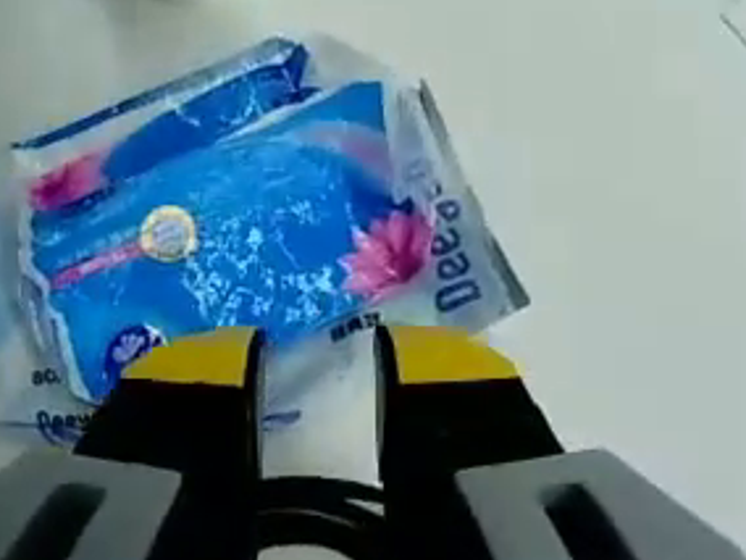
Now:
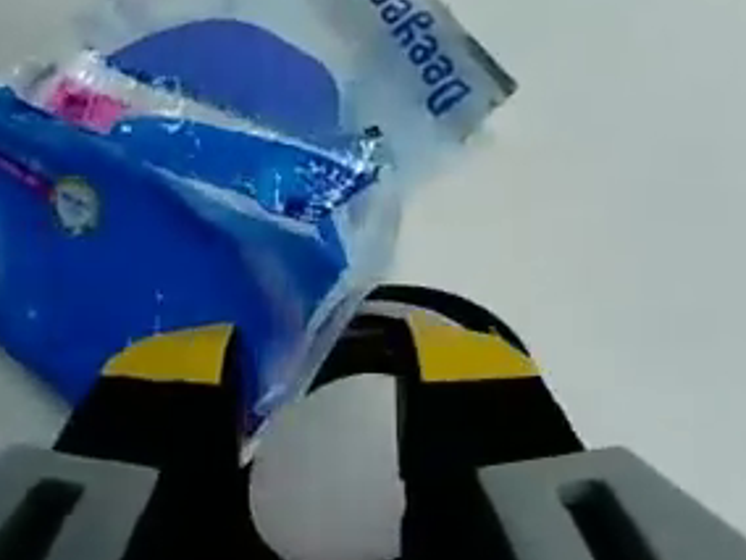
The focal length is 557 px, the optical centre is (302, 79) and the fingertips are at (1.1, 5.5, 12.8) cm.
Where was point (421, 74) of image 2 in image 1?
[436, 266]
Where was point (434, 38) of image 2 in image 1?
[457, 233]
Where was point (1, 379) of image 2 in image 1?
out of view
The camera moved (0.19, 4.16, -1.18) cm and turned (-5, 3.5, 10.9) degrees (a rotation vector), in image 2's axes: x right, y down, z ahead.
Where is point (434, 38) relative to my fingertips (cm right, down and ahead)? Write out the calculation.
Same point in image 1: (457, 233)
Lens distortion: small
Without the rotation = (457, 233) rotated by (5, -3.5, -10.9) degrees = (439, 152)
Shift in y = 152 - 38 = 114 px
Pixels from centre = 152 - 79 = 73 px
Depth = (focal length × move down - pixels from centre × move ahead) / shift = (557 × 4.16 - 73 × (-1.18)) / 114 = (2317.12 - (-86.14)) / 114 = 2403.26 / 114 = 21.1 cm
Right of the camera = (x - centre x) × depth / focal length = (434 - 302) × 21.1 / 557 = 5.0 cm
Down from the camera = (y - centre y) × depth / focal length = (38 - 79) × 21.1 / 557 = -1.6 cm
From the fingertips = (right, down, depth) - fingertips = (5.0, -1.6, 21.1) - (1.1, 5.5, 12.8) = (3.9, -7.1, 8.3) cm
Between the fingers? no
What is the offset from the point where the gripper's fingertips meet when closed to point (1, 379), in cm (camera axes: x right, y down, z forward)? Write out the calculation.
Same point in image 1: out of view, so can't triangulate
Depth ≈ 15.0 cm
Right of the camera ≈ -10.4 cm
Down from the camera ≈ 10.3 cm
From the fingertips = (right, down, depth) - fingertips = (-10.4, 10.3, 15.0) - (1.1, 5.5, 12.8) = (-11.5, 4.8, 2.2) cm
Between the fingers? no
